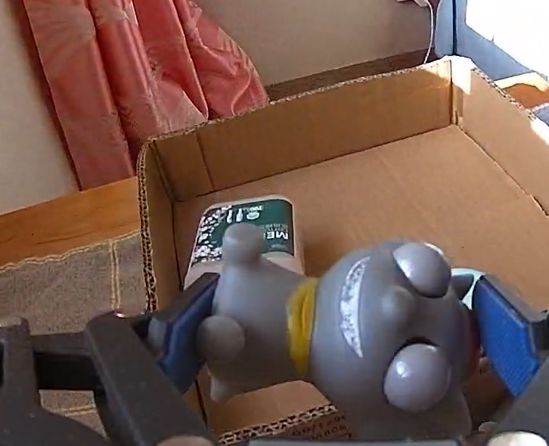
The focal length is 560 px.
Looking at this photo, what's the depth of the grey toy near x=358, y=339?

0.120 metres.

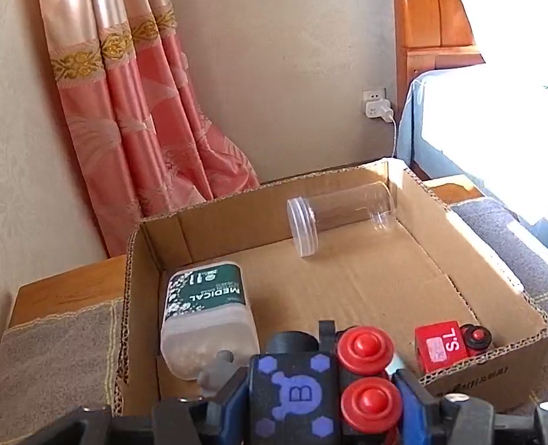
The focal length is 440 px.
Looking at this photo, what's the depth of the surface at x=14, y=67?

0.580 metres.

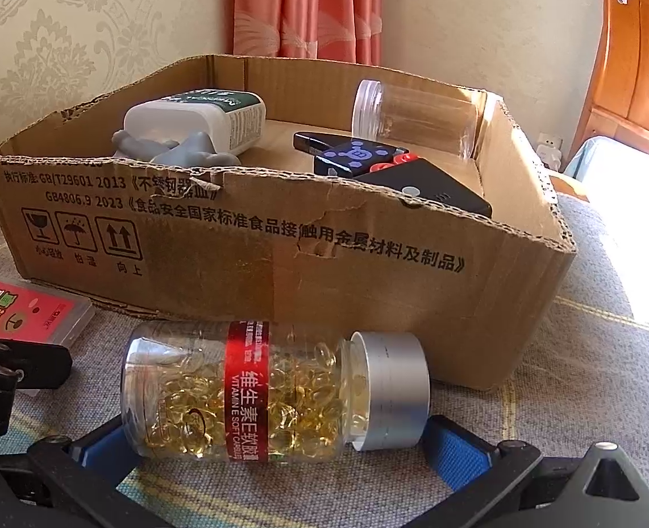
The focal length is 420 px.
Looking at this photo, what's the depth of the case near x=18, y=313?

0.164 metres.

